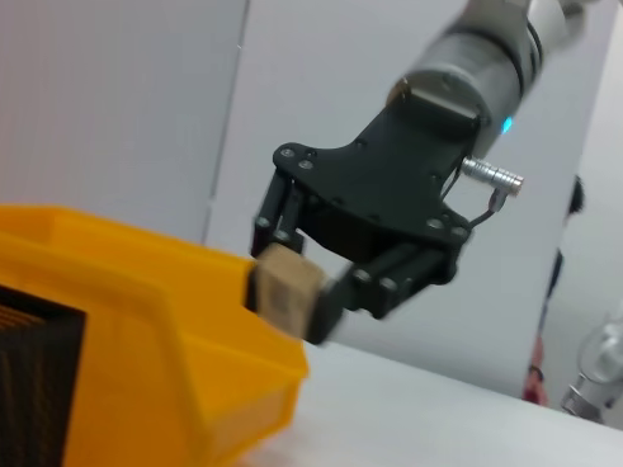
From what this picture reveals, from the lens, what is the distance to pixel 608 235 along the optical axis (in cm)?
229.9

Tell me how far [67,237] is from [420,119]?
0.289 metres

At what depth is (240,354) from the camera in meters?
0.507

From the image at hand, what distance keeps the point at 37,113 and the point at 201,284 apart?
222 millimetres

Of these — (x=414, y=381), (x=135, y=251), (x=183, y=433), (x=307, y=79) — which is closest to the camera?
(x=183, y=433)

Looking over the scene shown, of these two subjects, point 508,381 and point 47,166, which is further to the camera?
point 508,381

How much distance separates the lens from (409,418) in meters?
0.647

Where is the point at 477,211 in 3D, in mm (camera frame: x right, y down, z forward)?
(180, -24, 837)

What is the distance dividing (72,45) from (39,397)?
405mm

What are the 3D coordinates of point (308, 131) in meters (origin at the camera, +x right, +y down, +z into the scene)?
(-0.003, -0.117, 0.888)

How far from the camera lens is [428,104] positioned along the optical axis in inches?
15.01

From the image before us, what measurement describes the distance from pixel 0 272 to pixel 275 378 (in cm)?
17.3

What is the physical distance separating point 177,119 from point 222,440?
48.3 cm

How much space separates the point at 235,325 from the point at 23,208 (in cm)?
16.4

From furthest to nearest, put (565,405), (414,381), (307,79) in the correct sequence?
(565,405) → (307,79) → (414,381)

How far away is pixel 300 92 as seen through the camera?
88.8cm

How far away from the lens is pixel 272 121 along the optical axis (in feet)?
2.951

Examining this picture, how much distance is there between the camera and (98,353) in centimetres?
39.8

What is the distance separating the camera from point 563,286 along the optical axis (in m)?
2.346

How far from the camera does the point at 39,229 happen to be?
545mm

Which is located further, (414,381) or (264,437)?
(414,381)

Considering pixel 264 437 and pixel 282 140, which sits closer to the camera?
pixel 264 437

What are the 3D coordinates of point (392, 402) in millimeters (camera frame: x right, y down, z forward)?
(72, 150, 679)
